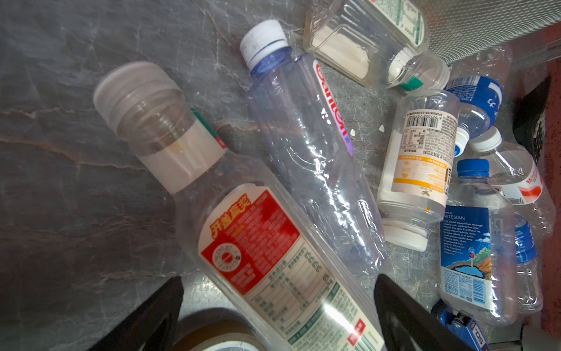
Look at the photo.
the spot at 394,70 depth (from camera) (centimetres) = 19
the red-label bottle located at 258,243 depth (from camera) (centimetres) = 10
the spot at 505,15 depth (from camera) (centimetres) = 17
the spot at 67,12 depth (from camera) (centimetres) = 12
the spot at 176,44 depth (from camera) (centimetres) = 14
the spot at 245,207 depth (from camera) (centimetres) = 10
